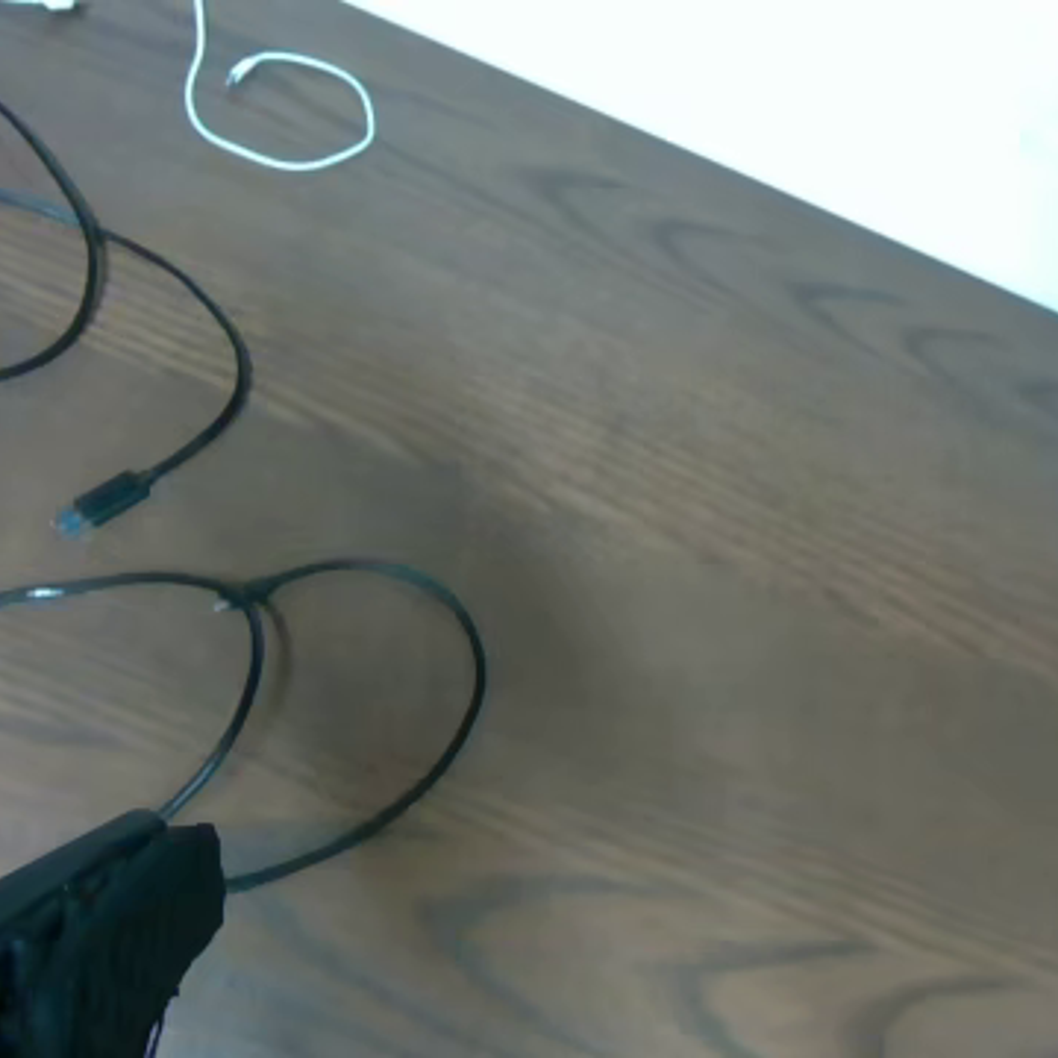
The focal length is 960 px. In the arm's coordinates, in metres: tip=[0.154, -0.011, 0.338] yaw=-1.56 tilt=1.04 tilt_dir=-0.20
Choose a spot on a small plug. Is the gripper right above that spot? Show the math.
Small plug: at (124, 489)
Spot straight below the gripper: (338, 1042)
Offset right in the picture ~ -0.138 m
Offset up in the picture ~ 0.225 m
Picture right, in the arm's axes = (cos(yaw), sin(yaw)) = (cos(-1.56), sin(-1.56)) = (0.011, -1.000)
Picture up, in the arm's axes = (-sin(yaw), cos(yaw)) = (1.000, 0.011)
Move = offset right * picture right + offset up * picture up = -0.138 * (0.011, -1.000) + 0.225 * (1.000, 0.011) = (0.223, 0.140) m
New position = tip + move = (0.154, -0.011) + (0.223, 0.140) = (0.377, 0.129) m
Length of the move = sqrt(0.223**2 + 0.140**2) = 0.263 m
Lined up (within 0.02 m)? 0.263 >= 0.02, so no
